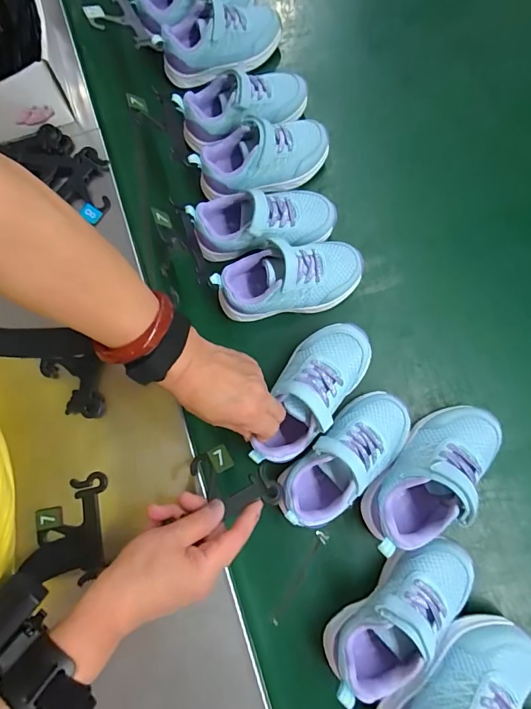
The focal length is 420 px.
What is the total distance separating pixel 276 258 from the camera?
1.429 ft

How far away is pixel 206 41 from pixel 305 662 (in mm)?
688

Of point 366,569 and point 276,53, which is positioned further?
point 276,53

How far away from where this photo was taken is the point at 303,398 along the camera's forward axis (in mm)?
382

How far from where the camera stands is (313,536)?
44.6 centimetres

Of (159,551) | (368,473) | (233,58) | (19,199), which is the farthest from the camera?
(233,58)

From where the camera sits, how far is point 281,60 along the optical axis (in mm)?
551

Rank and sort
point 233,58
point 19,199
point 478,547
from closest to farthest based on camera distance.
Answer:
point 19,199 → point 478,547 → point 233,58

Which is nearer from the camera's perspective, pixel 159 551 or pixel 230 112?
pixel 159 551

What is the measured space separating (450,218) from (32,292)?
47.1 cm

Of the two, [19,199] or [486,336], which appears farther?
[486,336]

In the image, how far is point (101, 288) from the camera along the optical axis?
271mm

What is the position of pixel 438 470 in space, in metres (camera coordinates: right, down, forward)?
(0.156, 0.103, 0.385)

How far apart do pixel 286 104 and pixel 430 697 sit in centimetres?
62.6

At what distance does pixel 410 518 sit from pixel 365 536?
0.160 ft

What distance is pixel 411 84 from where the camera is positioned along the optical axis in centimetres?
54.0

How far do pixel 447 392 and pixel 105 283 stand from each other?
37.6 centimetres

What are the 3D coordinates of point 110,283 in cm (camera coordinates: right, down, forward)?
(-10.3, -4.8, 27.2)

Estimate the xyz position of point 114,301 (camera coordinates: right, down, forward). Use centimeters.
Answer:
(-10.3, -3.7, 28.1)

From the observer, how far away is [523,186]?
1.750ft

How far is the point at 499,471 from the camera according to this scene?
44.9 cm

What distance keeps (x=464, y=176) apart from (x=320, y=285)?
0.842 ft

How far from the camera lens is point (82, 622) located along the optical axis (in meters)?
0.290
